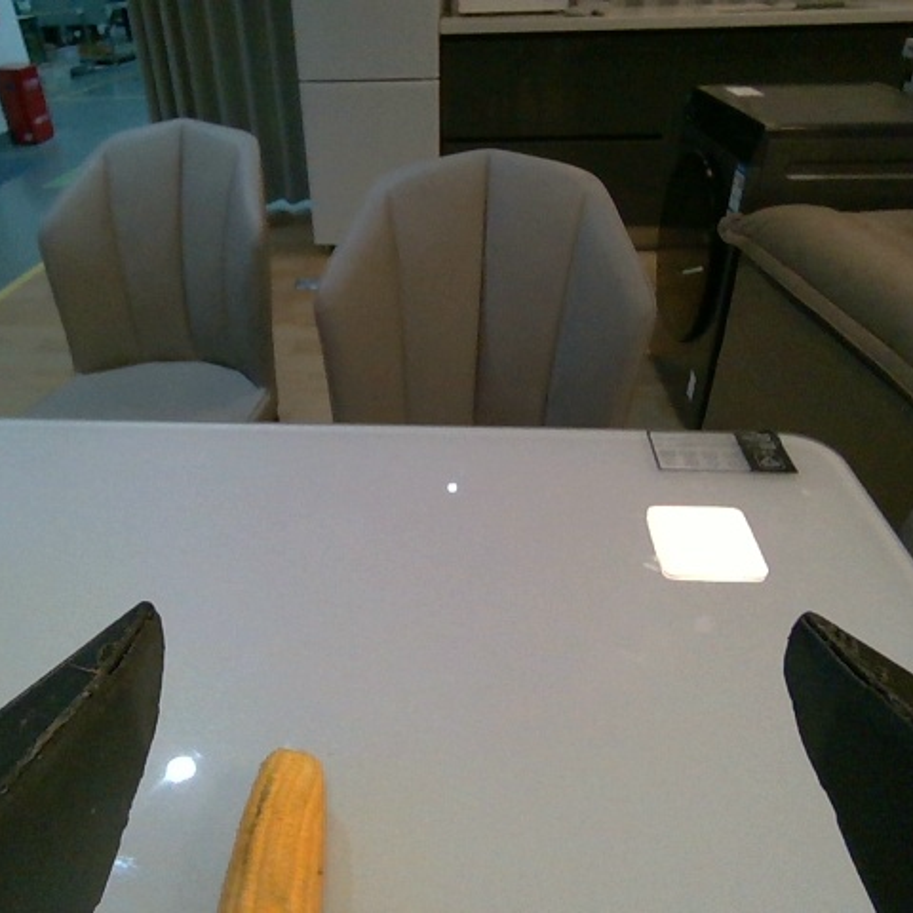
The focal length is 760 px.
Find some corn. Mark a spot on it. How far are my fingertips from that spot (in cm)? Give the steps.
Where the fingertips would meet: pixel (470, 635), depth ≈ 10.0 cm
Corn: pixel (278, 860), depth ≈ 35.2 cm
Ahead = object depth − fingertip depth = 35.2 − 10.0 = 25.2 cm
Right of the fingertips ≈ -7.0 cm
Down from the fingertips ≈ 16.3 cm
Distance = √(ahead² + right² + down²) = √(25.2² + (-7.0)² + 16.3²) = 30.8 cm
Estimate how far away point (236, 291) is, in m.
1.326
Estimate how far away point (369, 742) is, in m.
0.487
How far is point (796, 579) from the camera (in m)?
0.623
